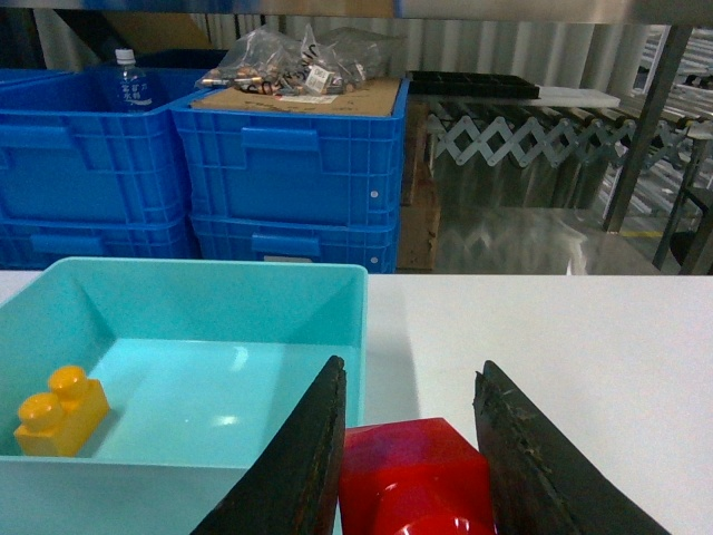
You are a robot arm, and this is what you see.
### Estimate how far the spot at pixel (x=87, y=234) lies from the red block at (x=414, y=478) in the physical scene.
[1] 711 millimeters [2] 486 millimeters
[1] 711 millimeters

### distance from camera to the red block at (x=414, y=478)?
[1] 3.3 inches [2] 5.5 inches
[1] 3.3 inches

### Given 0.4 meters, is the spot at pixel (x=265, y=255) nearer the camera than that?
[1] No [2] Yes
[1] No

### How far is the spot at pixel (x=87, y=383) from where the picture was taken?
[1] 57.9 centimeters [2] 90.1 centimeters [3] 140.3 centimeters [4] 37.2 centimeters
[4] 37.2 centimeters

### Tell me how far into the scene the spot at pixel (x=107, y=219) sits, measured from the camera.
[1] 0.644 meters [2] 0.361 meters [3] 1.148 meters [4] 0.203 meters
[1] 0.644 meters

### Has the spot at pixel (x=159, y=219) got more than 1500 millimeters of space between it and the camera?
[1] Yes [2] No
[2] No

